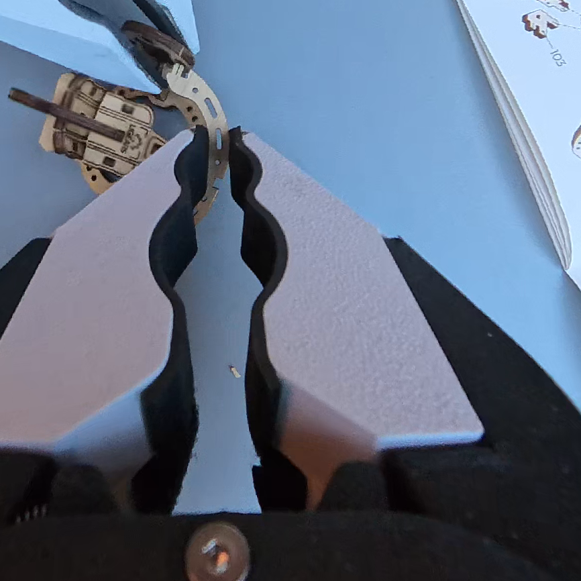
Prompt: Which sits further from the lens, the spot at (404, 108) or the spot at (433, 356)? Reply in plain English.
Response: I'd go with the spot at (404, 108).

Prompt: Please report the distance between the lens and the spot at (164, 217). Use centimetres. Reply in plain English.
Response: That's 9.8 cm.

Prompt: Find out if the spot at (61, 418) is farther than 3 cm from the camera
Response: yes

Prompt: Estimate how far the spot at (543, 184) lies from the spot at (164, 217) in the physical scene. Use centimetres. Reply in plain English.
Response: roughly 12.5 cm

Prompt: Report the point-to-point distance between the spot at (61, 418) and the spot at (90, 317). Use centimetres. Reply in plain English.
Response: roughly 1.7 cm

Prompt: By how much does the camera's distance to the spot at (543, 184) exceed its distance to the spot at (90, 317), in centimetres? Reply in plain English.
Response: About 9.1 cm.

